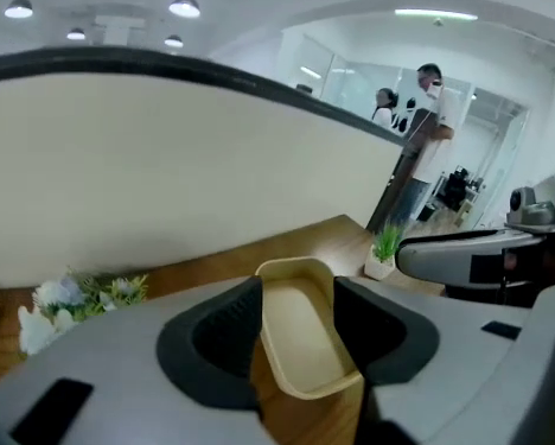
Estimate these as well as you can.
Depth to pixel (x=416, y=101), please. Answer: Its depth is about 196 cm.
From this vantage point, how far off is pixel (x=284, y=338)? Answer: I'd estimate 21 cm.
closer to camera: pixel (x=378, y=33) or pixel (x=212, y=31)? Answer: I'd say pixel (x=378, y=33).
From this vantage point, how far off is pixel (x=349, y=220)? Answer: Approximately 51 cm.
depth check: pixel (x=402, y=71) vs pixel (x=211, y=119), which is farther Answer: Pixel (x=402, y=71) sits farther back.
how far is it pixel (x=402, y=71) to pixel (x=416, y=101) Answer: Looks like 63 cm.
